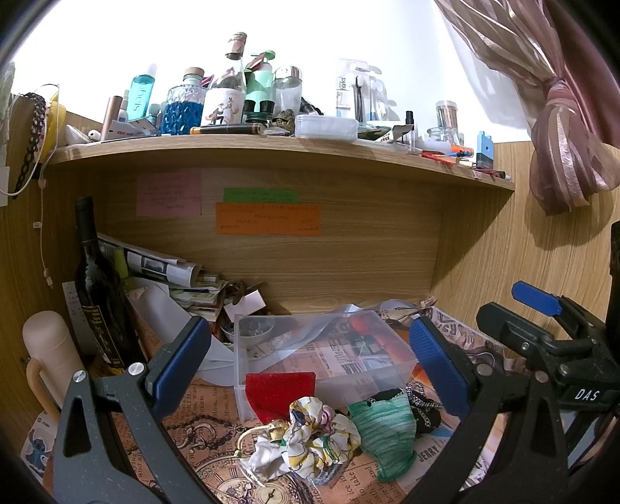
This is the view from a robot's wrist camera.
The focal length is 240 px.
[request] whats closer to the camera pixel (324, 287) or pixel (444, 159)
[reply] pixel (444, 159)
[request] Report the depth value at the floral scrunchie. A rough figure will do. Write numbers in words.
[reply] seven inches
